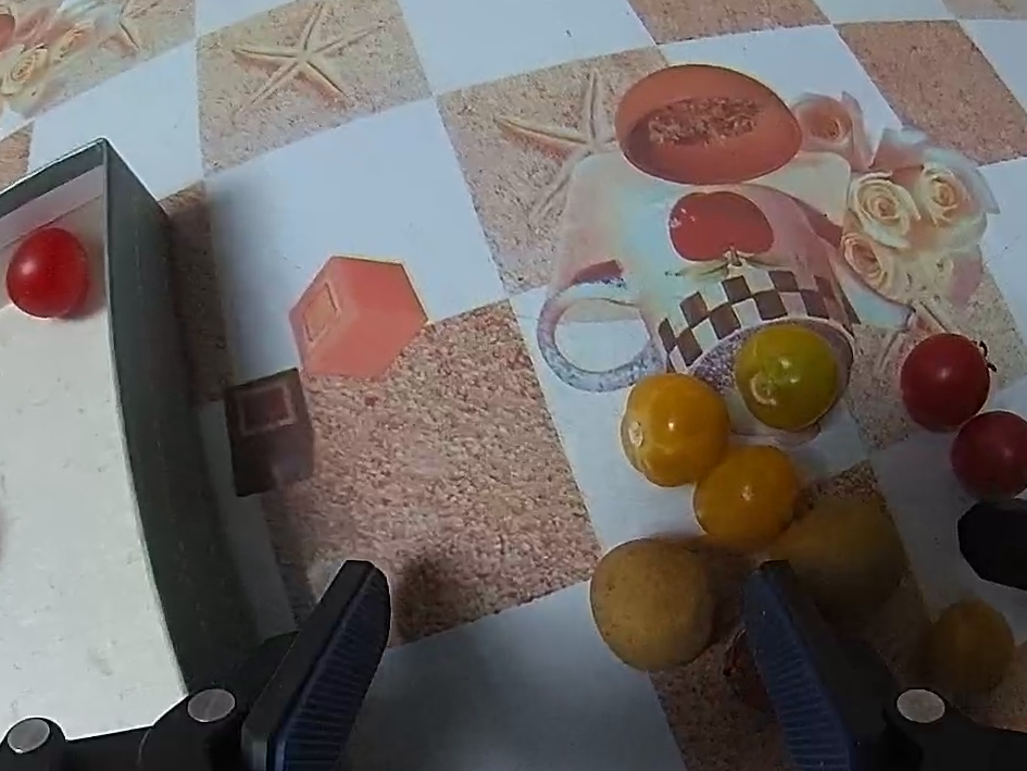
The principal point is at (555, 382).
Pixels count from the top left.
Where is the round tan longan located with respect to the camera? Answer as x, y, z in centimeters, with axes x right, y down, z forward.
1.5, 3.6, 11.3
